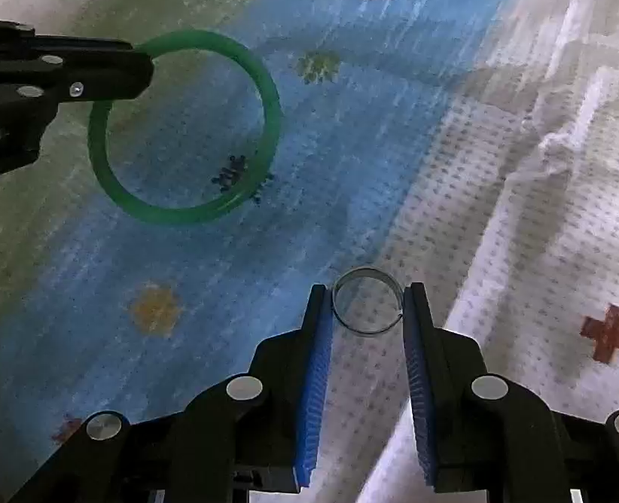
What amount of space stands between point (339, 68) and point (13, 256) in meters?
0.163

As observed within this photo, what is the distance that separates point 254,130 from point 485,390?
13.7 centimetres

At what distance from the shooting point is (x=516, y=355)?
132 mm

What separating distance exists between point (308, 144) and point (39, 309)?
12.6cm

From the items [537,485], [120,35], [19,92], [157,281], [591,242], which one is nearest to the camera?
[537,485]

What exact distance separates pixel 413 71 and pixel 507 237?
0.260 ft

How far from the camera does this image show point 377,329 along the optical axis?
143 mm

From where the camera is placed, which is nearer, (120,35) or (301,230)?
(301,230)

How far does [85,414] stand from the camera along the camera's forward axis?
0.478 ft

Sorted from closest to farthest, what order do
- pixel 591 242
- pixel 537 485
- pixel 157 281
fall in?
pixel 537 485 → pixel 591 242 → pixel 157 281

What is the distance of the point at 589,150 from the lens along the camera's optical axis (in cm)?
14.9

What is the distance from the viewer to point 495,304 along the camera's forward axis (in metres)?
0.138

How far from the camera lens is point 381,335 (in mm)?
142

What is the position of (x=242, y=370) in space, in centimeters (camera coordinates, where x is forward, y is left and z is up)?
(14.5, 2.2, -3.8)

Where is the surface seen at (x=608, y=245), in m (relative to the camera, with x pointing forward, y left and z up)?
(0.136, -0.102, 0.000)

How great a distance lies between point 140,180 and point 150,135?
2.1 centimetres

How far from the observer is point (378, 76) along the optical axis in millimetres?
176

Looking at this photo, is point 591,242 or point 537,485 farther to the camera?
point 591,242

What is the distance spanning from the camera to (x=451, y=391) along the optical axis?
7.6 cm

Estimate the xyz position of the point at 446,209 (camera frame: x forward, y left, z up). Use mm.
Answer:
(152, -47, 14)

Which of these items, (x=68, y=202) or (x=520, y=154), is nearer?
(x=520, y=154)

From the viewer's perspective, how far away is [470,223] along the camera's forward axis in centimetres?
14.9

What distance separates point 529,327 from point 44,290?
0.586 feet
